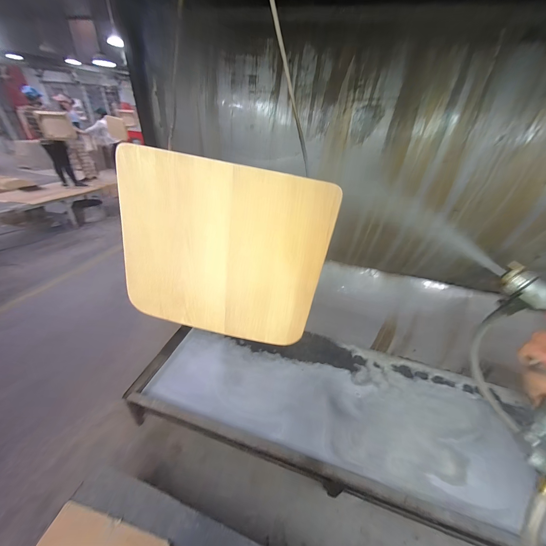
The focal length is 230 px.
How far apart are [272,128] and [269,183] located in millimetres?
923

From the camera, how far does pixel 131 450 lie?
5.285ft

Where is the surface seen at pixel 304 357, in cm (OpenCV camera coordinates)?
(28.5, 76.4, 206.8)

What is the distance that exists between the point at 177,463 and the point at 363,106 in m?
2.39

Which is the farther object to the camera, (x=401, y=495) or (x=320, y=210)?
(x=401, y=495)

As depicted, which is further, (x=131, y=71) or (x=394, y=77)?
(x=131, y=71)

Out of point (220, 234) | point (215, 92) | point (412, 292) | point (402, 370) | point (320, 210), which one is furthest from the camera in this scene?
point (402, 370)

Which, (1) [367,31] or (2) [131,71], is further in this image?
(2) [131,71]

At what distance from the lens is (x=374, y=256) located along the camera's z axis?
1491 millimetres

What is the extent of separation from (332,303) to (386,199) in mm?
1063

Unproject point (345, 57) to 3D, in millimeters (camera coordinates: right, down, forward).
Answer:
(314, -928, 992)

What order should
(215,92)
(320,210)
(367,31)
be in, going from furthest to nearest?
(215,92), (367,31), (320,210)

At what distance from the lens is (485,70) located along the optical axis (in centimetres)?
89.6

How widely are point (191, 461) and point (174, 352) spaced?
77.3 centimetres

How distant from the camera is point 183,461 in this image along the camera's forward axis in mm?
1610

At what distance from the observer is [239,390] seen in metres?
1.85

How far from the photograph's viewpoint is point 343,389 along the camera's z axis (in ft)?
6.10

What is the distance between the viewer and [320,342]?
6.936 ft

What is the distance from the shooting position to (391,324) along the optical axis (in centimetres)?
184.9

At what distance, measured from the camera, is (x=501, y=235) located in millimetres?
1144

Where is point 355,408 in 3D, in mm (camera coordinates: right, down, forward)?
(623, 1022, 1735)

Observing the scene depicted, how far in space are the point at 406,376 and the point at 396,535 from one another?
103.7cm

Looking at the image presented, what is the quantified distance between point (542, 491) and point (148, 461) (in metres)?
2.07
